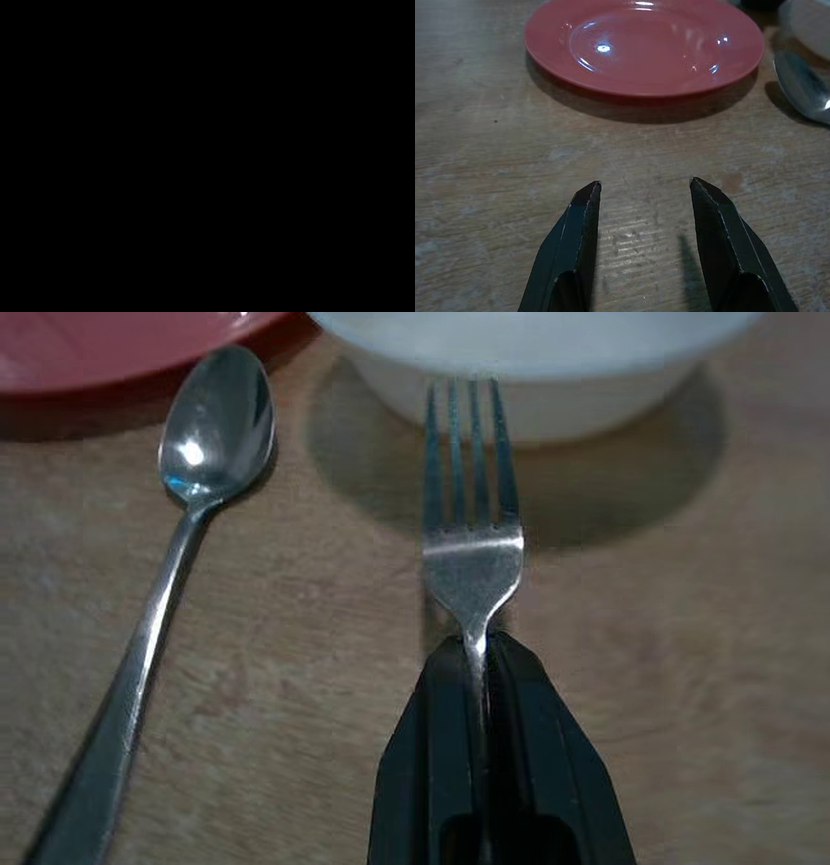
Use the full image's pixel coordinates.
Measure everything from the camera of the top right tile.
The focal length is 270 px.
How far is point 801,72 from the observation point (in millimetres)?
184

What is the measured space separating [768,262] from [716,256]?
14 mm

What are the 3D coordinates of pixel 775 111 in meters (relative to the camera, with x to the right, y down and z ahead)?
(0.108, -0.031, 0.187)

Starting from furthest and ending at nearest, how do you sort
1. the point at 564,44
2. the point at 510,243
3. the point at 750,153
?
the point at 564,44, the point at 750,153, the point at 510,243

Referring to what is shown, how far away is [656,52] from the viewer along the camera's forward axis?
0.228 m

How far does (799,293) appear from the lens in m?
0.111

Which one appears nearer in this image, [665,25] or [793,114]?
[793,114]

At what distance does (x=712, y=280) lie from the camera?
0.080 meters

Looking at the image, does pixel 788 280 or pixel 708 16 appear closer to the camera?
pixel 788 280

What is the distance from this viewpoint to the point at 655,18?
0.261 metres

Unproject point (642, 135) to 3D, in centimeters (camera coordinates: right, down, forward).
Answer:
(1.1, -1.3, 16.9)

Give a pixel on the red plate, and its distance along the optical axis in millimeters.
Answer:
(642,44), 235 millimeters

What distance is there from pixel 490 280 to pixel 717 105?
0.172 m

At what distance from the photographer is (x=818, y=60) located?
0.737 ft

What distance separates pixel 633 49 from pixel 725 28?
86 millimetres

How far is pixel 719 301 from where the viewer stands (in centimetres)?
7.4

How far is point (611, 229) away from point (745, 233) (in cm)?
7.0

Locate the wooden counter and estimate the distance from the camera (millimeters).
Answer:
[493,163], 152 millimeters

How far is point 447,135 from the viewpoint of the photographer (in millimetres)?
166

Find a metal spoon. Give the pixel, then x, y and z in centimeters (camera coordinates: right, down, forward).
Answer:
[804, 87], at (12.4, -4.6, 18.0)
